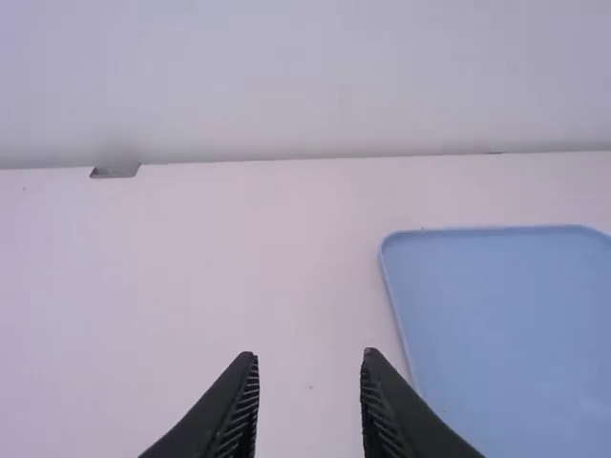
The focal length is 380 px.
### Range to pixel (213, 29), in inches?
Somewhere near 18.2 in.

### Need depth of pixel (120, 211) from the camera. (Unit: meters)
Maybe 0.473 m.

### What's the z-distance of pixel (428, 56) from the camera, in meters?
0.496 m, roughly.

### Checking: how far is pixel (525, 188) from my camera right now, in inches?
It's about 20.1 in away.

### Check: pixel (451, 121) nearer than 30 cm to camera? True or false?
False

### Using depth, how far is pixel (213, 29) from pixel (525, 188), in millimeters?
About 461 mm apart.

